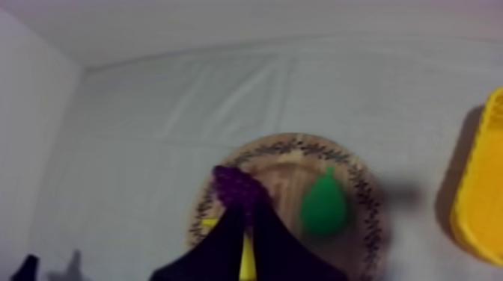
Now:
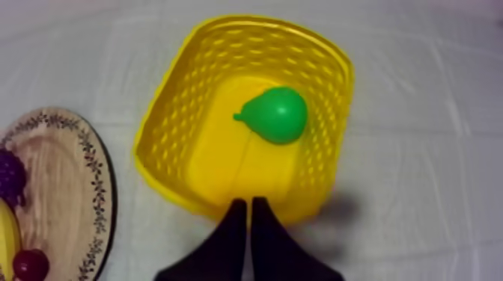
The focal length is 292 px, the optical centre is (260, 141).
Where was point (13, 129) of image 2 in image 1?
[252, 150]
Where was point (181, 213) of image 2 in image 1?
[445, 252]
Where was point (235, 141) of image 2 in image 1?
[490, 192]
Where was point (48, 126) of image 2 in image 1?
[305, 154]
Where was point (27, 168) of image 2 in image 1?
[273, 195]
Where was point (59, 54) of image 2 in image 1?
[300, 74]
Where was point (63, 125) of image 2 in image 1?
[327, 157]
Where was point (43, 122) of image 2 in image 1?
[297, 149]
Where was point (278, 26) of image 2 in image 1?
out of view
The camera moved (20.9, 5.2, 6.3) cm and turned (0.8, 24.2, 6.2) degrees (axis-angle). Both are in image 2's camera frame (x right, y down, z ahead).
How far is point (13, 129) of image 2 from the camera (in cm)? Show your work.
In image 1: (252, 150)
Lens distortion: too large to triangulate
Depth ≈ 35.5 cm
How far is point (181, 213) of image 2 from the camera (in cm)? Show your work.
In image 1: (445, 252)
Lens distortion: too large to triangulate
Depth ≈ 33.0 cm
